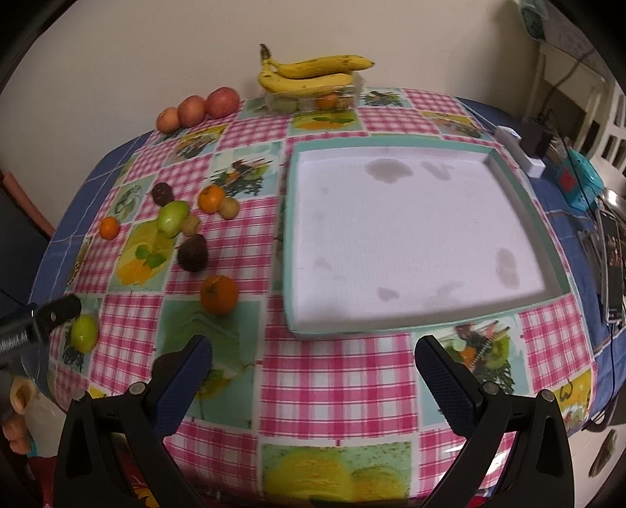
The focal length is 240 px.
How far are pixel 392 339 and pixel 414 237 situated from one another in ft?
0.338

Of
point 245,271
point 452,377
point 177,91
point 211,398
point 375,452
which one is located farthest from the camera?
point 177,91

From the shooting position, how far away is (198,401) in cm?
16.9

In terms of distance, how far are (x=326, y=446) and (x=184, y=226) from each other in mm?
262

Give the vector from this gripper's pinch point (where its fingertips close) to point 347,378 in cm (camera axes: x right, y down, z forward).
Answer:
(2.6, 4.8, 4.2)

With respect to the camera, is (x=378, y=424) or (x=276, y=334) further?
(x=276, y=334)

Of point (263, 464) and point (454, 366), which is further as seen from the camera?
point (263, 464)

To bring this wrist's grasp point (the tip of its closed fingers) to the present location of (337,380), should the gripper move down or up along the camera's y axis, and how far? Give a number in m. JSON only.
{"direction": "down", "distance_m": 0.050}

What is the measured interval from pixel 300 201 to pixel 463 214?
0.611ft

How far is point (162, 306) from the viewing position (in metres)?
0.221

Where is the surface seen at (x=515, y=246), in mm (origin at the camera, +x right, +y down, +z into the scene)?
(232, -25, 200)

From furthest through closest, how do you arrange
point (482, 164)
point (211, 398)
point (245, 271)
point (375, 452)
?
1. point (482, 164)
2. point (245, 271)
3. point (211, 398)
4. point (375, 452)

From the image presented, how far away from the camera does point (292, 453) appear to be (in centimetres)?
14.2

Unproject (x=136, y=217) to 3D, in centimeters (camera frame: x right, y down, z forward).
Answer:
(-27.9, -8.1, 30.3)

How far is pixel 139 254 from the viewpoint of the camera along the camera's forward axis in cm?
26.3

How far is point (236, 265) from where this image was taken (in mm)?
234

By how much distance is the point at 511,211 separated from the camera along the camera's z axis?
0.222m

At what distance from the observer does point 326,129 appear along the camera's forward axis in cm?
32.6

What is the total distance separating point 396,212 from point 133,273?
32.7cm

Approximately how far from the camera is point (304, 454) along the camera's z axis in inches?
5.52

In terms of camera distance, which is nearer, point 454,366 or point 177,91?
point 454,366

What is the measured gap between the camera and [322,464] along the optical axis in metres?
0.134

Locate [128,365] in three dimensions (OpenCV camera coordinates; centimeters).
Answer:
(-20.0, 10.6, 18.9)

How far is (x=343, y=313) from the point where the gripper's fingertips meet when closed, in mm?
72

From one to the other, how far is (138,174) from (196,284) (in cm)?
34.9

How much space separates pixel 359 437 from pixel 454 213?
9.45 inches

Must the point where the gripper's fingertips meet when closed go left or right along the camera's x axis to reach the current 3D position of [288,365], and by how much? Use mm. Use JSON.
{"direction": "left", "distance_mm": 20}
